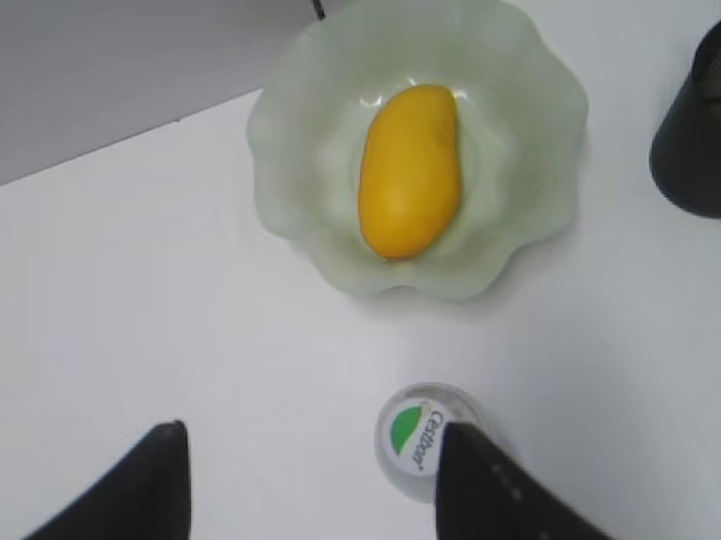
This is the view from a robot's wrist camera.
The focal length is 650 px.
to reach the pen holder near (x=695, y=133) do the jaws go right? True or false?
True
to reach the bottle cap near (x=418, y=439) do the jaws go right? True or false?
True
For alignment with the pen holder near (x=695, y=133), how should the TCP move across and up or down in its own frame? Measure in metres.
Right: 0.21 metres, then up: 0.03 metres
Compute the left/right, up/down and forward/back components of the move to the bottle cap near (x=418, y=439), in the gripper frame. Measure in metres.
Right: 0.05 metres, then down: 0.08 metres, then forward: 0.12 metres
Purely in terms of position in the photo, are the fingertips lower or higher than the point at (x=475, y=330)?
Lower
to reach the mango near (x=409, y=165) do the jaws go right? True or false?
True
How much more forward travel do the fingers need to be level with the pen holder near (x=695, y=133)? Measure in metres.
Around 0.26 metres
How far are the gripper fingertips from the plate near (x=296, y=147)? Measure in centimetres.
Around 37 centimetres
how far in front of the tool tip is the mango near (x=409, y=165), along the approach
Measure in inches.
Around 12 inches
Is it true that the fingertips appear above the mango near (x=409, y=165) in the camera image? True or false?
False
